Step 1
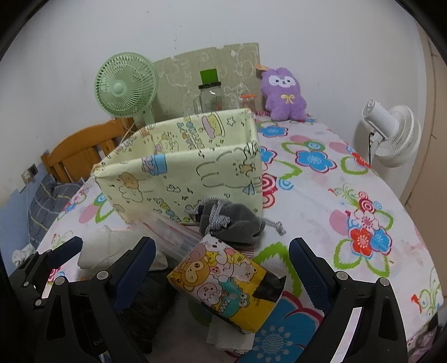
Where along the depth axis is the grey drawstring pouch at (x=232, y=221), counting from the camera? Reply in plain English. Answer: I'd say 136 mm.
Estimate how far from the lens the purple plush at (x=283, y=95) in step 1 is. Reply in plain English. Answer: It's roughly 442 mm from the lens.
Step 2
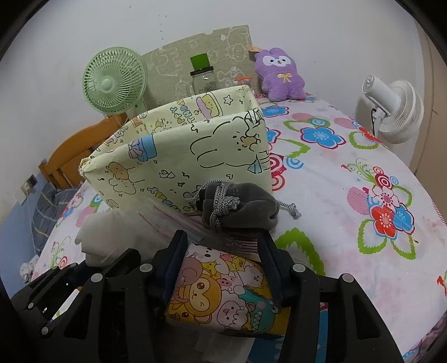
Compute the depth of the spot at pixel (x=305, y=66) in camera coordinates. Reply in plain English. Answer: 457 mm, roughly.
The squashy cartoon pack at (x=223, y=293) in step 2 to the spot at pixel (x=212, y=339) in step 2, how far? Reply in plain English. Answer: About 59 mm.
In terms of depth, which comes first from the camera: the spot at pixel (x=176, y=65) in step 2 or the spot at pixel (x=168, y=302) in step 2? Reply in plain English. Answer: The spot at pixel (x=168, y=302) in step 2.
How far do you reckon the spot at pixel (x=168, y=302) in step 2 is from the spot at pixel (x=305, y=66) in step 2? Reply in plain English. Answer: Somewhere around 726 mm.
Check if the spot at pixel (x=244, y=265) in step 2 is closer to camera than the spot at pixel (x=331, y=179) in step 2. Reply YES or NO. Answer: YES.
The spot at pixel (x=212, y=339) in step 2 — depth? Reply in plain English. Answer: The camera is 90 mm from the spot at pixel (x=212, y=339) in step 2.
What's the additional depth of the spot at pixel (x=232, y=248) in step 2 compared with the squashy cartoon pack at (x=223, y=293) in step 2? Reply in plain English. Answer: Estimated 50 mm.
